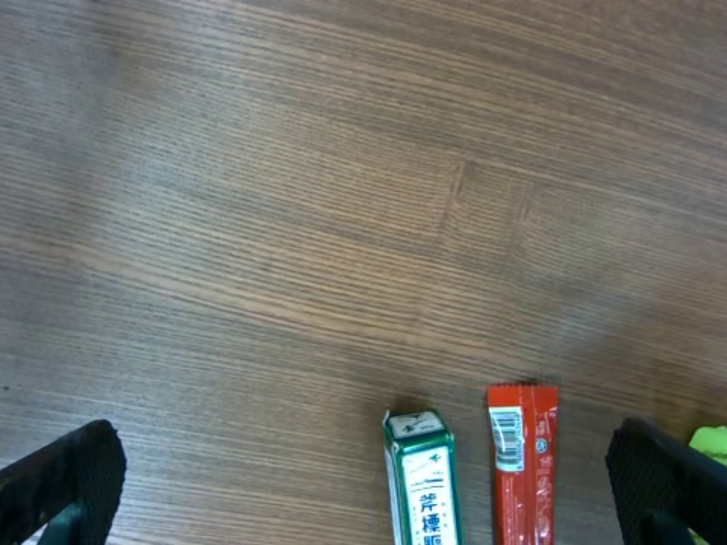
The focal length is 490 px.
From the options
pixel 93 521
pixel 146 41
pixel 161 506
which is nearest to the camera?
pixel 93 521

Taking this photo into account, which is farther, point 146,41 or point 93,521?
point 146,41

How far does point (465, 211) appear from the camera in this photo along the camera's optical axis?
239 mm

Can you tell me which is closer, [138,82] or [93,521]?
[93,521]

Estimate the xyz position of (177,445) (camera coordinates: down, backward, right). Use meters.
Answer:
(0.084, -0.239, -0.090)

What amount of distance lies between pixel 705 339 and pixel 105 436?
286mm

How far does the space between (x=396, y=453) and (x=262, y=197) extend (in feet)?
0.43

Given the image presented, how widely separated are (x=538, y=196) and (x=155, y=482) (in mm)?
235

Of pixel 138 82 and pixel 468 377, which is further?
pixel 468 377

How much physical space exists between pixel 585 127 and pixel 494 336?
0.11m

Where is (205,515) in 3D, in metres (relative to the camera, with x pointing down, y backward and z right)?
(0.121, -0.244, -0.079)

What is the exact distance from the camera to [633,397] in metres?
0.26

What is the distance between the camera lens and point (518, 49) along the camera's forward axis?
233 millimetres

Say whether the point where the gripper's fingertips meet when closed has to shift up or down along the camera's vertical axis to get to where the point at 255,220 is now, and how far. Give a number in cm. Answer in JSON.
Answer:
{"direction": "up", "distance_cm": 5.8}

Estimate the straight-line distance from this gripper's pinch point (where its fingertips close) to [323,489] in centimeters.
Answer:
17.2

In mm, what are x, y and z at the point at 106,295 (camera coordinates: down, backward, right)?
(11, -228, -119)

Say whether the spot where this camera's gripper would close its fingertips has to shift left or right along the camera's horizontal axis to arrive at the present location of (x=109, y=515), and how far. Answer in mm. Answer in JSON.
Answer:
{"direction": "left", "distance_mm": 48}

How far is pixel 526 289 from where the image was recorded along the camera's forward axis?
0.809 feet

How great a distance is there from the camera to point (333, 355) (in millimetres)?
241

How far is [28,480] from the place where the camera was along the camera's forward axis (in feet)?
0.23

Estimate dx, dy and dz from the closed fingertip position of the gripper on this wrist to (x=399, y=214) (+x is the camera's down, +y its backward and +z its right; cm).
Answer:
(-6.2, -14.1, 1.7)

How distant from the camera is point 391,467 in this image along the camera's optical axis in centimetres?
22.9

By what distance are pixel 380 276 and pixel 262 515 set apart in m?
0.14

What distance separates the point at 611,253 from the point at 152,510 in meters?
0.26

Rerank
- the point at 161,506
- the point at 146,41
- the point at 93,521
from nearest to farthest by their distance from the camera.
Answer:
1. the point at 93,521
2. the point at 146,41
3. the point at 161,506

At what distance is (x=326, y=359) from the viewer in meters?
0.24

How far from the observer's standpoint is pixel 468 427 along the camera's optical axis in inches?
9.91
